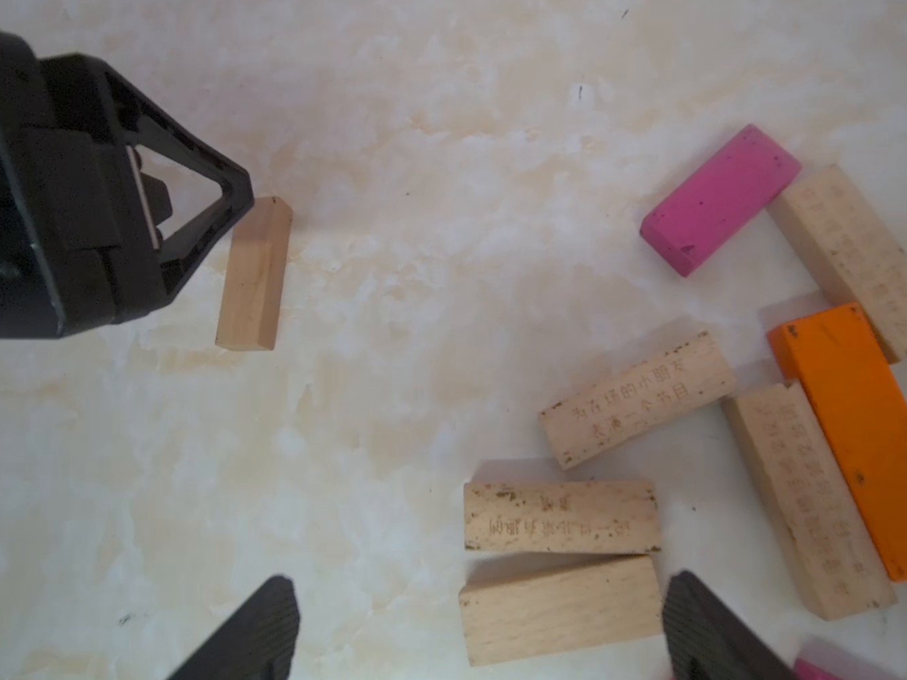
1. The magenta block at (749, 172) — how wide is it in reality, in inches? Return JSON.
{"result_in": 1.2}
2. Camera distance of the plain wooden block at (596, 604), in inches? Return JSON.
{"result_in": 6.6}
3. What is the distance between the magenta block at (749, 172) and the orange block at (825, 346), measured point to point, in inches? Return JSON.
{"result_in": 2.9}
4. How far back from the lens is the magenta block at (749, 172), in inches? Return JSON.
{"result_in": 7.5}
